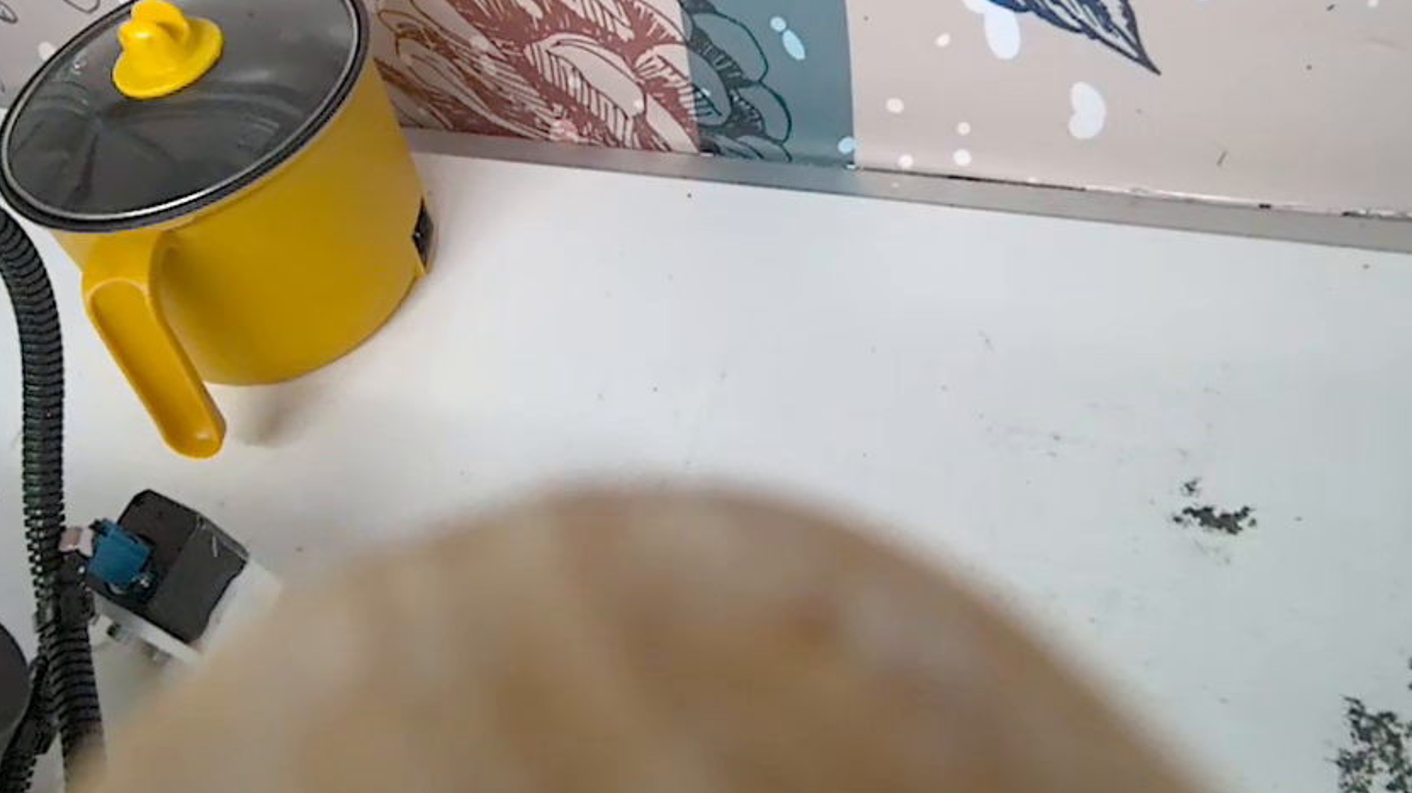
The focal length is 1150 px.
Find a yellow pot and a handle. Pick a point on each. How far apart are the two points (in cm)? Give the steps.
Yellow pot: at (203, 151), depth ≈ 47.8 cm
Handle: at (123, 292), depth ≈ 45.6 cm
Gap in the image plane ≈ 6.0 cm
Depth gap = 47.8 - 45.6 = 2.2 cm
Straight-line distance = sqrt(gap in the image plane^2 + depth gap^2) = sqrt(6.0^2 + 2.2^2) = 6.4 cm
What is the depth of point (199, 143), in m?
0.481
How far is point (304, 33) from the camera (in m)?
0.520
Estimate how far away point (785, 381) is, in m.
0.508
